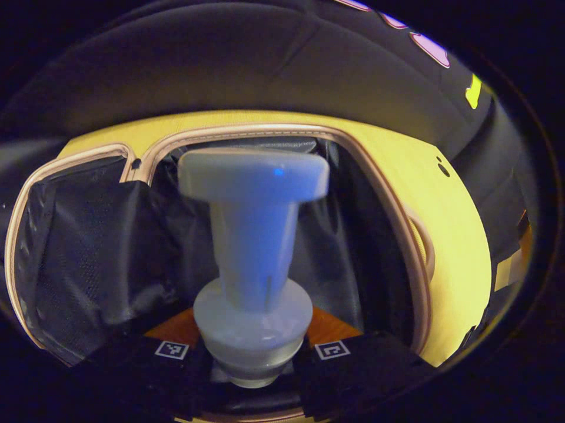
### I'd like the distance from the camera to the pale bottle located at (252, 247).
2.2 inches

### Work out how far the open suitcase located at (395, 194) is from the pale bottle located at (252, 247).
6.1 inches

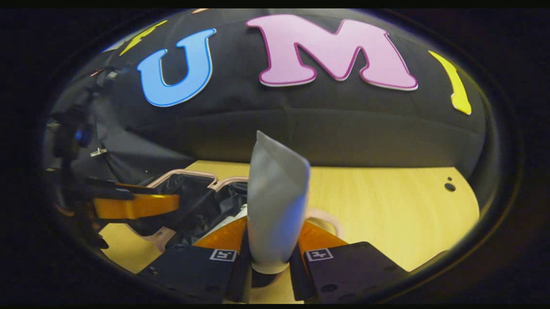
### I'd like the distance from the camera to the surface at (164, 115).
15.6 inches

### Work out how far the surface at (370, 177) is from the surface at (313, 102).
12.2 inches

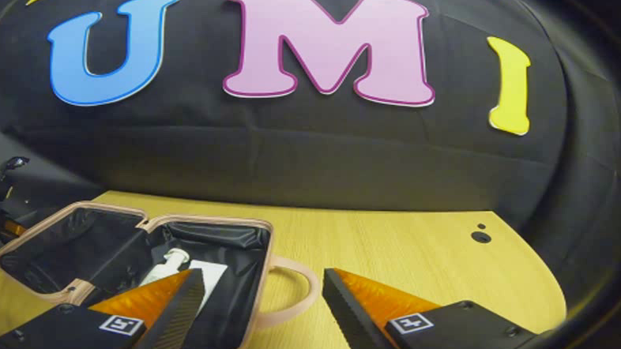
### I'd like the distance from the camera to the pale wooden table located at (385, 247).
17.7 inches

### Work out how far the pale wooden table located at (385, 247) is from the suitcase located at (132, 263).
18.0 inches

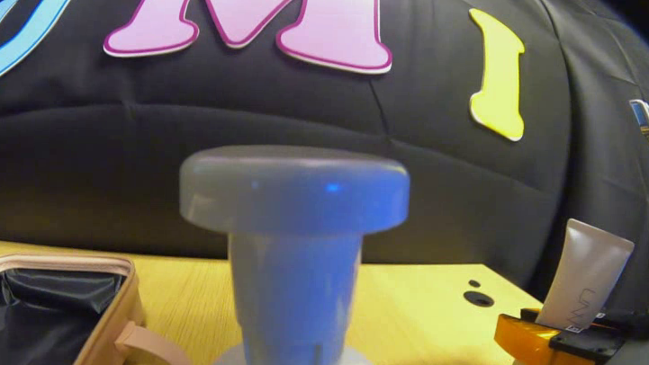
### I'd like the distance from the camera to the light wooden table located at (430, 318).
13.0 inches

### Work out how far the white plastic pump bottle located at (292, 308) is from the light wooden table located at (430, 318).
14.1 inches

